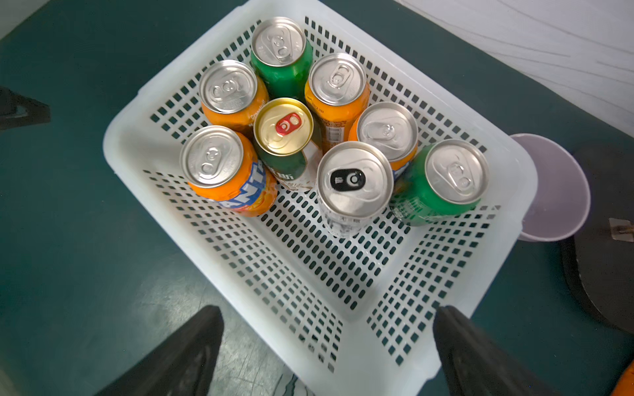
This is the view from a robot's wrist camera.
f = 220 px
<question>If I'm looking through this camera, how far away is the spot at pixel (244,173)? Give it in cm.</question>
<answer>19.5 cm</answer>
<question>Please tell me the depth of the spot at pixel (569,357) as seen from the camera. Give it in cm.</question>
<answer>26.1 cm</answer>
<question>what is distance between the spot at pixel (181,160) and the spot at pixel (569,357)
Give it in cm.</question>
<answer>46.7 cm</answer>
